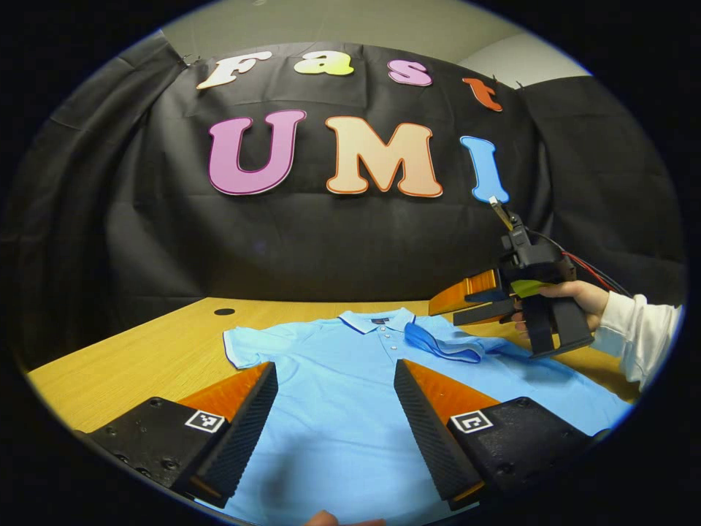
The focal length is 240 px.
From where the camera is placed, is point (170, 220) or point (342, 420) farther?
point (170, 220)

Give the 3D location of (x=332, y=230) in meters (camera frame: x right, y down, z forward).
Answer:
(-0.047, -0.098, 0.610)

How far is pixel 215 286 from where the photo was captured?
60.9 cm

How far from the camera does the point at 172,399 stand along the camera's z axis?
152mm

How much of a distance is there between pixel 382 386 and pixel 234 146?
767mm

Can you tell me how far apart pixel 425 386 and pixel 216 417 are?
10.2cm

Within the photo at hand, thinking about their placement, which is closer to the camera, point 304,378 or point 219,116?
point 304,378

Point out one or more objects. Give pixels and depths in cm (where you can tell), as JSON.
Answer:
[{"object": "white sleeve", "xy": [639, 332]}, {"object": "light blue polo shirt", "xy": [339, 408], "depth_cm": 18.6}, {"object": "wooden table", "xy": [157, 358], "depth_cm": 22.5}]

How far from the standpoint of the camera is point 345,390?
22.0 cm

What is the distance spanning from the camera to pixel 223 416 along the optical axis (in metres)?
0.067

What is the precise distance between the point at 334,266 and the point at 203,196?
0.457m

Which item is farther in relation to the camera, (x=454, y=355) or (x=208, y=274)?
(x=208, y=274)

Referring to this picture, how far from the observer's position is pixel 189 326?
0.377m

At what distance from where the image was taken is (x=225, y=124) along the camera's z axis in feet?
1.843

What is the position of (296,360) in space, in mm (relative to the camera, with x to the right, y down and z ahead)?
(-74, 153, 290)

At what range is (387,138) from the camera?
24.30 inches

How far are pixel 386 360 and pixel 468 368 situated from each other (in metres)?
0.114

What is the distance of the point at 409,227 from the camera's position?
0.627 m
